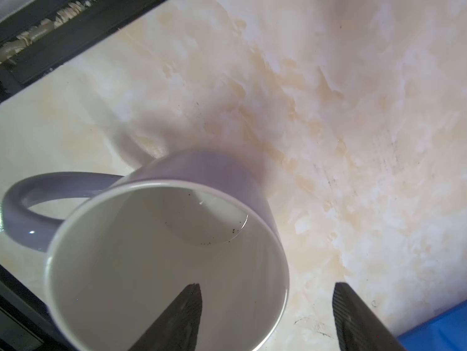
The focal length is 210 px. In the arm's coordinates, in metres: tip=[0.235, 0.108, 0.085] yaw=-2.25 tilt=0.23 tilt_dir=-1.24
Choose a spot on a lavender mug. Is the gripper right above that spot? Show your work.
Lavender mug: at (204, 201)
Spot straight below the gripper: (261, 301)
Offset right in the picture ≈ -0.033 m
Offset up in the picture ≈ 0.018 m
Picture right, in the arm's axes = (cos(yaw), sin(yaw)) = (cos(-2.25), sin(-2.25)) = (-0.628, -0.778)
Picture up, in the arm's axes = (-sin(yaw), cos(yaw)) = (0.778, -0.628)
Move = offset right × picture right + offset up × picture up = -0.033 × (-0.628, -0.778) + 0.018 × (0.778, -0.628) = (0.035, 0.014) m
Target = tip + move = (0.235, 0.108) + (0.035, 0.014) = (0.270, 0.122) m
Length of the move = √(0.035² + 0.014²) = 0.038 m
Lined up (within 0.02 m)? 0.038 ≥ 0.02, so no
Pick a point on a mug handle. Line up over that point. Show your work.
Mug handle: at (30, 228)
Spot straight below the gripper: (261, 301)
Offset right in the picture ≈ -0.086 m
Offset up in the picture ≈ 0.037 m
Picture right, in the arm's axes = (cos(yaw), sin(yaw)) = (cos(-2.25), sin(-2.25)) = (-0.628, -0.778)
Picture up, in the arm's axes = (-sin(yaw), cos(yaw)) = (0.778, -0.628)
Move = offset right × picture right + offset up × picture up = -0.086 × (-0.628, -0.778) + 0.037 × (0.778, -0.628) = (0.083, 0.044) m
Target = tip + move = (0.235, 0.108) + (0.083, 0.044) = (0.318, 0.152) m
Length of the move = √(0.083² + 0.044²) = 0.094 m
Lined up already (within 0.02 m)? 0.094 ≥ 0.02, so no
